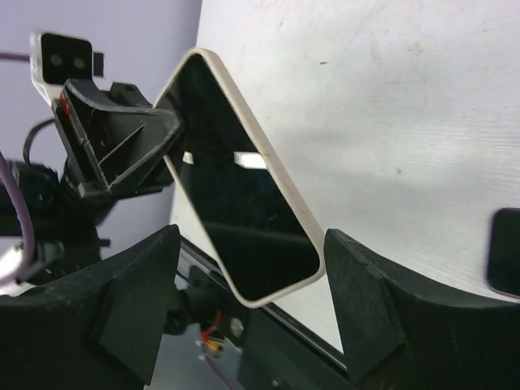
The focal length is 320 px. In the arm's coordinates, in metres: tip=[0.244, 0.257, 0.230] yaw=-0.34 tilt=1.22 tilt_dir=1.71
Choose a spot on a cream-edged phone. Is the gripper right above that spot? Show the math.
Cream-edged phone: at (264, 233)
Spot straight below the gripper: (291, 233)
Offset right in the picture: about -0.018 m
Offset up in the picture: about 0.000 m
Picture right, in the arm's axes = (cos(yaw), sin(yaw)) = (cos(-0.34), sin(-0.34)) = (0.943, -0.333)
Picture up, in the arm's axes = (-sin(yaw), cos(yaw)) = (0.333, 0.943)
Move = offset right * picture right + offset up * picture up = -0.018 * (0.943, -0.333) + 0.000 * (0.333, 0.943) = (-0.017, 0.006) m
Target = tip + move = (0.244, 0.257) + (-0.017, 0.006) = (0.227, 0.263) m
Distance to move = sqrt((-0.017)^2 + 0.006^2) = 0.018 m
Lined up (within 0.02 m)? 0.018 < 0.02, so yes
